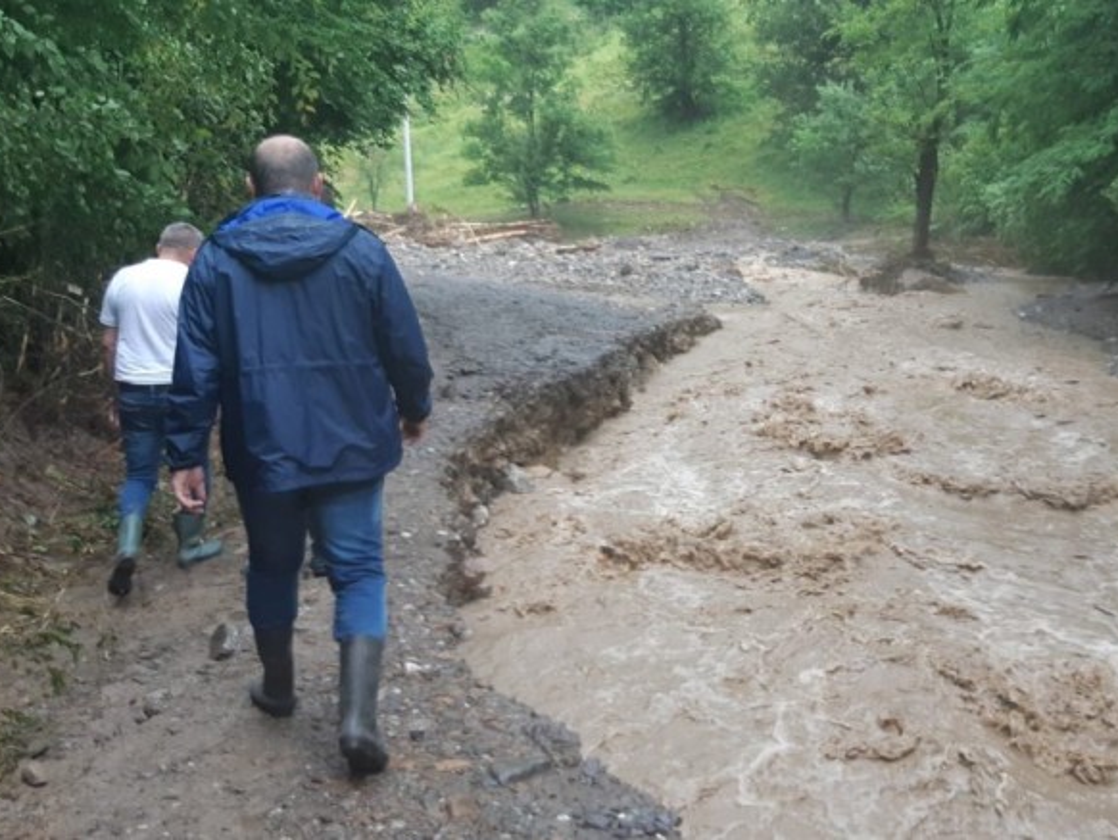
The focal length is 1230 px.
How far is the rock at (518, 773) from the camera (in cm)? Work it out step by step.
Endpoints: (490, 777), (554, 765)
True span ~ 23.3 cm
Span in pixels = sqrt((554 - 490)**2 + (777 - 765)**2) = 65 px
Depth = focal length * true span / span in pixels = 1230 * 23.3 / 65 = 440.9 cm
